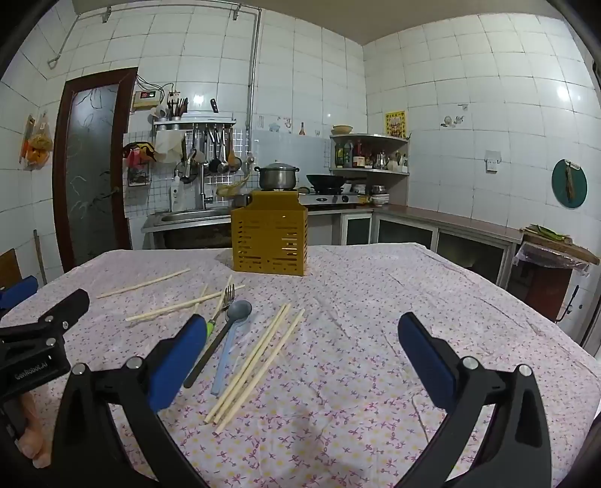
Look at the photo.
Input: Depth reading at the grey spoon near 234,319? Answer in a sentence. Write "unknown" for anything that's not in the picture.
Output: The depth is 29 cm.
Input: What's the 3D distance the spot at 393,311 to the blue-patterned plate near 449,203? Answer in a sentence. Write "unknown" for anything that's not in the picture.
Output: unknown
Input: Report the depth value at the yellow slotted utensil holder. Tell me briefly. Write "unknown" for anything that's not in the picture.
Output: About 46 cm.
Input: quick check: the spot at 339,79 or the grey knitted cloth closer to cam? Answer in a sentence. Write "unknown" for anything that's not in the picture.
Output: unknown
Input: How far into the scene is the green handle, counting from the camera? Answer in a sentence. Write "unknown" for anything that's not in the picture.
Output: Its depth is about 35 cm.
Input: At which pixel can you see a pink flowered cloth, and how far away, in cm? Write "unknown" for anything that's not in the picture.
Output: 357,375, 20 cm
